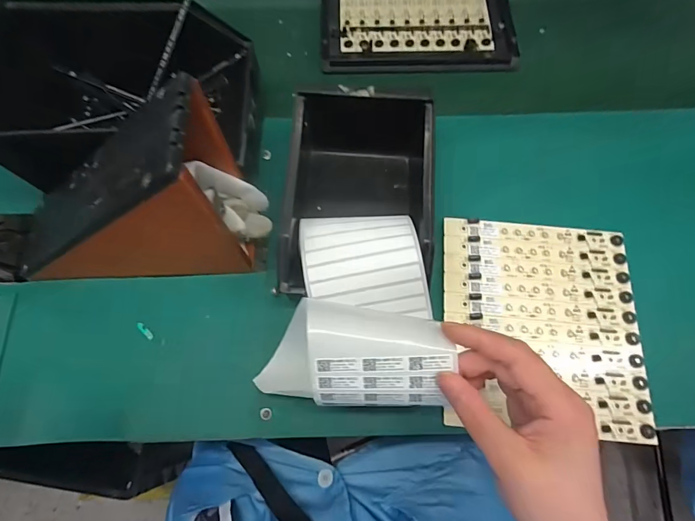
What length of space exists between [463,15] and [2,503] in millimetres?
1452

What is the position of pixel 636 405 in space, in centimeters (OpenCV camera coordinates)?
(25.4, 12.7, 33.6)

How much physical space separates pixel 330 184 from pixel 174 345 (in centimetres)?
26.5

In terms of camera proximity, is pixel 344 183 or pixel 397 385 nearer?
pixel 397 385

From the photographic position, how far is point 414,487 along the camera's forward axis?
17.38 inches

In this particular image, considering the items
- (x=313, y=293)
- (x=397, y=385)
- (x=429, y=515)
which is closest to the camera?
(x=397, y=385)

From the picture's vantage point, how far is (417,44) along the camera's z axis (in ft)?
1.629

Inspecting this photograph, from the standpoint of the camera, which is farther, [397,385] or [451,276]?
[451,276]

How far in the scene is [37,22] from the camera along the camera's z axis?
379 mm

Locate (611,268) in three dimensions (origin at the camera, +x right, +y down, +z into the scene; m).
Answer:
(0.260, 0.008, 0.378)

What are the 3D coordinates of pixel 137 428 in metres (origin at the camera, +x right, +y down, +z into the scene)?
(-0.228, 0.182, 0.416)

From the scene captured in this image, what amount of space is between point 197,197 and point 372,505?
374 mm

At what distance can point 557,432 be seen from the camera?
0.711 ft

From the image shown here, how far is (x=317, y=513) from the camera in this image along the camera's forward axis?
0.393 meters

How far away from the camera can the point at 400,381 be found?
259 mm

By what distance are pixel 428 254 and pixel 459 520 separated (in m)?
0.300

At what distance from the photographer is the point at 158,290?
1.452 ft

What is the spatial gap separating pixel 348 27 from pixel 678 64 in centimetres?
51.9

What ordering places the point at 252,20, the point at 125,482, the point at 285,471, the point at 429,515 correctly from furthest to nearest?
the point at 125,482 > the point at 252,20 > the point at 285,471 > the point at 429,515

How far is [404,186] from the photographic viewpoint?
416 mm

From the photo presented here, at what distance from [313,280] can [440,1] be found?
446 mm

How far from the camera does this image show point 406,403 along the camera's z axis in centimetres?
26.7
